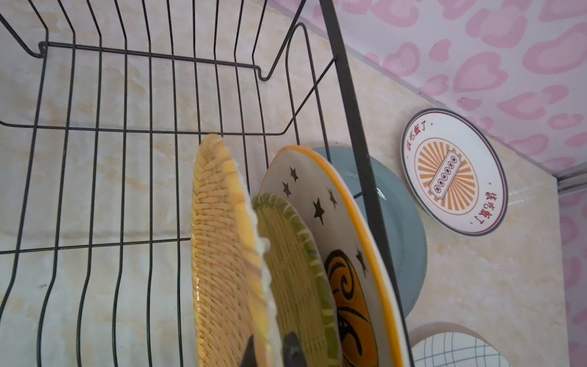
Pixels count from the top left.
the green-rimmed woven plate at 287,258 observed depth	16.3 centimetres
the spot at 494,81 observed depth	48.0 centimetres
the spot at 515,139 observed depth	55.0 centimetres
the spot at 394,324 observed depth	8.7 centimetres
